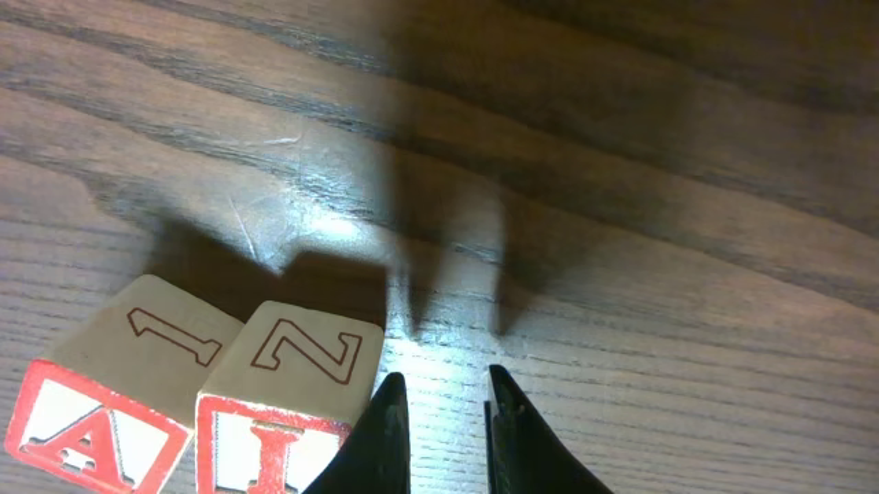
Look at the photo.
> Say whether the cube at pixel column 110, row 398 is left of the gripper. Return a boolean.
True
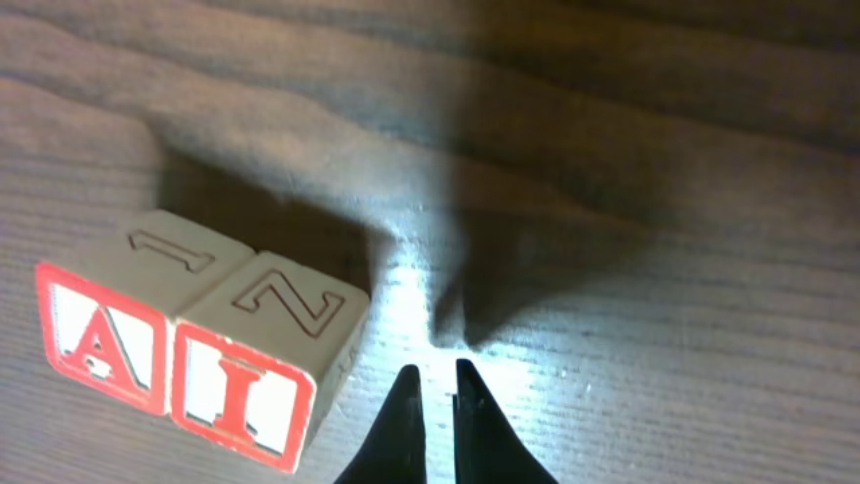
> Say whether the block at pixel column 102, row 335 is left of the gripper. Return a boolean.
True
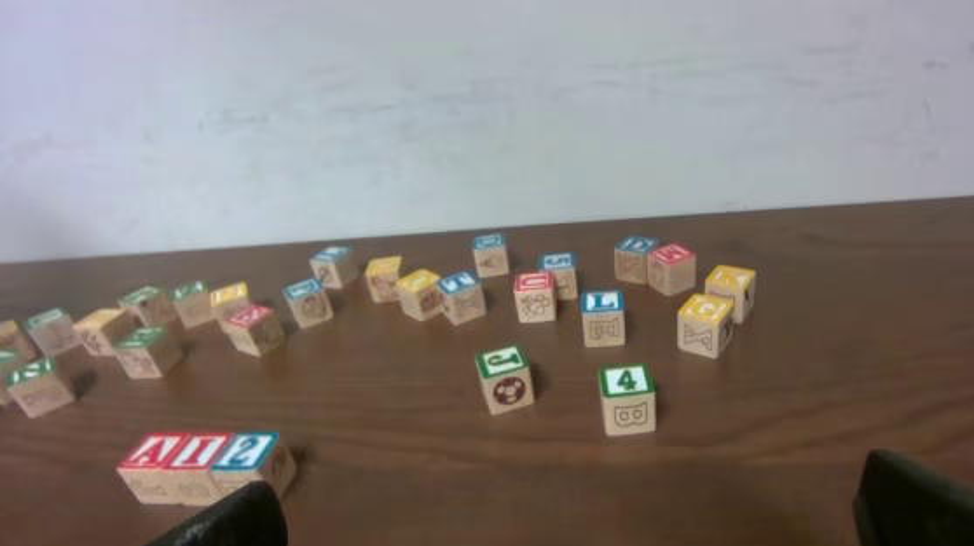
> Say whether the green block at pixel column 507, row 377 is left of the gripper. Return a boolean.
True
